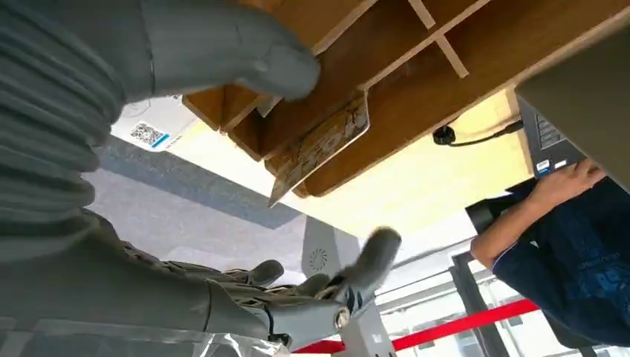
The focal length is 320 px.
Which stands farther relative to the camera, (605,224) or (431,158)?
(605,224)

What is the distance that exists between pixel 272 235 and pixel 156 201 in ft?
2.603

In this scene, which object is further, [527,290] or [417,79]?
[527,290]

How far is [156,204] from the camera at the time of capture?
168.4 centimetres

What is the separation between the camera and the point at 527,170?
494 mm

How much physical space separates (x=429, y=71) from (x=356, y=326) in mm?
1104

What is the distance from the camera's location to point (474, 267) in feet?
9.613

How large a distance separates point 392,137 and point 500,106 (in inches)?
10.58

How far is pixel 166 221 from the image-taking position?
1.837 meters

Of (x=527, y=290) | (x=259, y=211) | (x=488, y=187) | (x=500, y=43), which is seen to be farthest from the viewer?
(x=259, y=211)

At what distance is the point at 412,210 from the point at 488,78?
42.4 cm

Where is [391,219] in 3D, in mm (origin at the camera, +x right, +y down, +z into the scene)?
(130, 66, 551)

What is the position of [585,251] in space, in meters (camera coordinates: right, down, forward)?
(0.524, 0.138, 0.619)

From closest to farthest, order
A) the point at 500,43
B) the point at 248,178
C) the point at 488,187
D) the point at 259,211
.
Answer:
1. the point at 500,43
2. the point at 248,178
3. the point at 488,187
4. the point at 259,211

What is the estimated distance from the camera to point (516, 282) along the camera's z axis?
681 millimetres

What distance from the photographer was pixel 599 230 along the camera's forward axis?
61.9cm

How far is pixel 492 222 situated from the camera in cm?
73.3

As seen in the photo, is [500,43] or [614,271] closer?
[500,43]

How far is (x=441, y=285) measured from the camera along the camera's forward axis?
3.074 m

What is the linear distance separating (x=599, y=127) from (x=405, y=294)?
3314 mm

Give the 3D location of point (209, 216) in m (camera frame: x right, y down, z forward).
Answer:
(-0.616, 0.208, 1.869)

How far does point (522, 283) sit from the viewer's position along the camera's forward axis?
26.37 inches

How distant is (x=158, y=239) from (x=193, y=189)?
61.2cm
